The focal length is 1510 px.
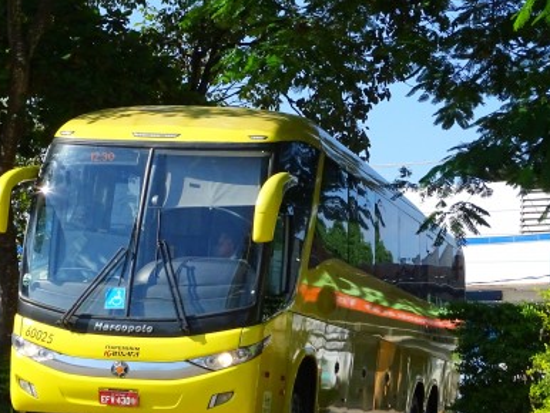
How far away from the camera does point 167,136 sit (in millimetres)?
15696

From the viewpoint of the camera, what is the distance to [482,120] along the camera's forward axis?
1544 cm

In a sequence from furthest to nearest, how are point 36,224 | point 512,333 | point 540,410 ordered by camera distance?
point 512,333 → point 36,224 → point 540,410

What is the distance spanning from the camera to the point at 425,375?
22783 millimetres

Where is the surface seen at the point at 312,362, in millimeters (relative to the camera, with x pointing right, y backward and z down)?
(415, -16572, 1712)

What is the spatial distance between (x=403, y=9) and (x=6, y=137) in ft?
19.2

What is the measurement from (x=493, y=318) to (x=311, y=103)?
13.5 ft

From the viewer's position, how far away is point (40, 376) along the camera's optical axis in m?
15.1

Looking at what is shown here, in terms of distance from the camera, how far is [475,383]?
18.6 metres

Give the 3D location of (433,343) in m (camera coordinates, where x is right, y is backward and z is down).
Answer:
(2.46, -23.48, 2.13)

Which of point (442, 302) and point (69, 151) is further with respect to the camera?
point (442, 302)

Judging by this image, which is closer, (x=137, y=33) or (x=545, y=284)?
(x=137, y=33)

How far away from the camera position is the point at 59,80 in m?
21.4

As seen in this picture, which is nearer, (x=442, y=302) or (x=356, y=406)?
(x=356, y=406)

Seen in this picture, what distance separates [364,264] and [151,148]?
14.2 feet

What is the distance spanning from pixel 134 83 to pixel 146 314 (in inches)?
303

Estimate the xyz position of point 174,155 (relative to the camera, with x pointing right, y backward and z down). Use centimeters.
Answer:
(-104, -1558, -52)

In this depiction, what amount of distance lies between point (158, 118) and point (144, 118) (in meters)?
0.16

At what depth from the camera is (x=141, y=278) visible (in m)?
15.0

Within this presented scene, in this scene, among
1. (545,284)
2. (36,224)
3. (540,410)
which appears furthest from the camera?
(545,284)

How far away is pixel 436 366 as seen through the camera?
23.8m

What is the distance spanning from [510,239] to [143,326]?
39067 mm

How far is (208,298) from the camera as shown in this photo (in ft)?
48.8
